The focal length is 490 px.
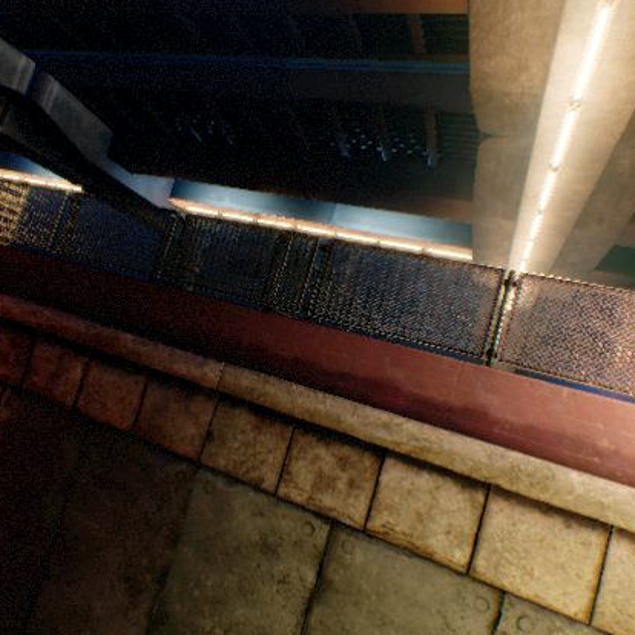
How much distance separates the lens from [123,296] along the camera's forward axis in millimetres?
7885

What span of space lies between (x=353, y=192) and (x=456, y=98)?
18.8 feet

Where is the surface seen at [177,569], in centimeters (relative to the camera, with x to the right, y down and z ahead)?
(-194, 346, 659)

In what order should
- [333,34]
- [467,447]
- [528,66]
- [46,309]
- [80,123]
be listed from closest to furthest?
1. [467,447]
2. [46,309]
3. [528,66]
4. [333,34]
5. [80,123]

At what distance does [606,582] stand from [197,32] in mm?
16712

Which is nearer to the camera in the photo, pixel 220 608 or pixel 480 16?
pixel 220 608

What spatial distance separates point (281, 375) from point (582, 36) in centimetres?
673

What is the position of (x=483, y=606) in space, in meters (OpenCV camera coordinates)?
(1.81, 3.18, 5.50)

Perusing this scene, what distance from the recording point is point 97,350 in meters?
7.60

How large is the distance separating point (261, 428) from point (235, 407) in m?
0.49

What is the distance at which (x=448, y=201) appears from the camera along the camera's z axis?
1857cm

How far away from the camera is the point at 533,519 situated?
18.0 ft

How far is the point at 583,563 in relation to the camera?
208 inches

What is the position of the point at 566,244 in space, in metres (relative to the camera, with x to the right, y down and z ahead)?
(8.44, -2.48, 17.39)

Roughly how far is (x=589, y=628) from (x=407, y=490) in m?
2.17

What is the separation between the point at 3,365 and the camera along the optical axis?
8.11m

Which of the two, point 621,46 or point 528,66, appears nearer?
point 621,46

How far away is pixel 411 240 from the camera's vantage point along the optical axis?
24.2 m

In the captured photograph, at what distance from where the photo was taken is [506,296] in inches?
252

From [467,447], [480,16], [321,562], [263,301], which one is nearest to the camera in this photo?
[467,447]

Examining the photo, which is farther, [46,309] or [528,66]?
[528,66]

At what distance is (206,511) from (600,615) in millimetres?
4636

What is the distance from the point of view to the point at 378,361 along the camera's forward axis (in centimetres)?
649
